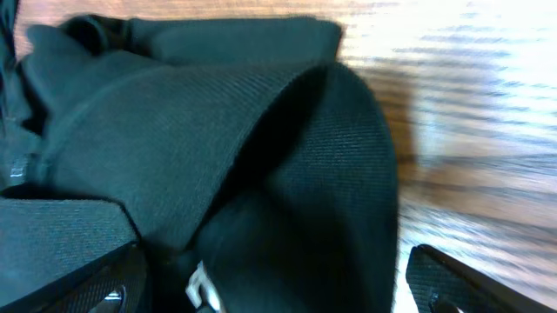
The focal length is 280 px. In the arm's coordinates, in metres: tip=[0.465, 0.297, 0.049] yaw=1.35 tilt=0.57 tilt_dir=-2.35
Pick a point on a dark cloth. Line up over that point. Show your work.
Dark cloth: pixel (200, 123)
Where the gripper would land: (275, 258)
Offset right in the image ≈ -0.017 m
Offset up in the image ≈ 0.045 m
Image right, in the arm's axes = (cos(yaw), sin(yaw)) = (cos(1.35), sin(1.35)) = (0.219, 0.976)
Image up, in the arm's axes = (-sin(yaw), cos(yaw)) = (-0.976, 0.219)
Move = offset right × image right + offset up × image up = -0.017 × (0.219, 0.976) + 0.045 × (-0.976, 0.219) = (-0.048, -0.007) m
New position = tip + move = (0.465, 0.297) + (-0.048, -0.007) = (0.417, 0.290) m
Distance to move = √((-0.048)² + (-0.007)²) = 0.049 m
Lined up before the move (within 0.02 m)? 0.049 ≥ 0.02, so no
